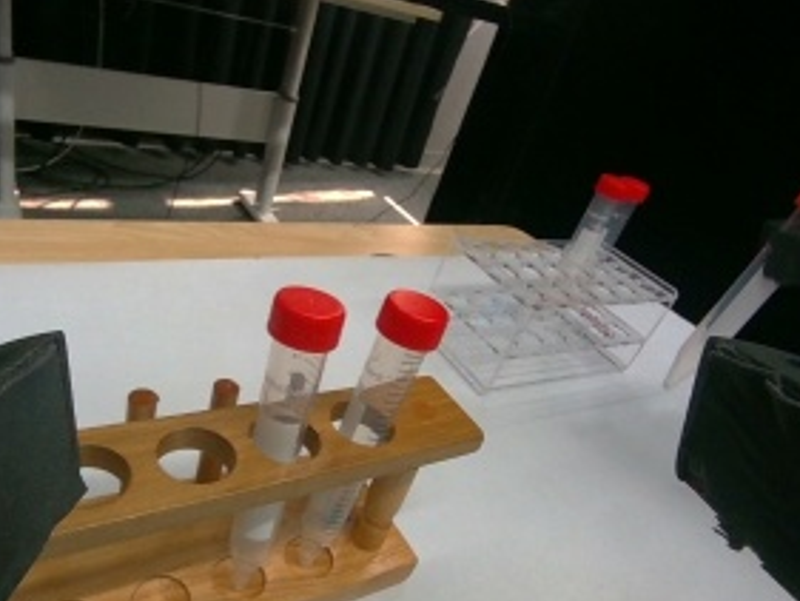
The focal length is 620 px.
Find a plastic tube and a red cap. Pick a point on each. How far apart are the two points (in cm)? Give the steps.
Plastic tube: at (414, 317), depth ≈ 18.4 cm
Red cap: at (308, 311), depth ≈ 16.7 cm
Difference across the image ≈ 3.1 cm
Depth difference = 18.4 - 16.7 = 1.7 cm
Straight-line distance = sqrt(difference across the image^2 + depth difference^2) = sqrt(3.1^2 + 1.7^2) = 3.5 cm
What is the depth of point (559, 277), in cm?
41.1
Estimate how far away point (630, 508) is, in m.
0.344
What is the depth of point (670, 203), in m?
1.177
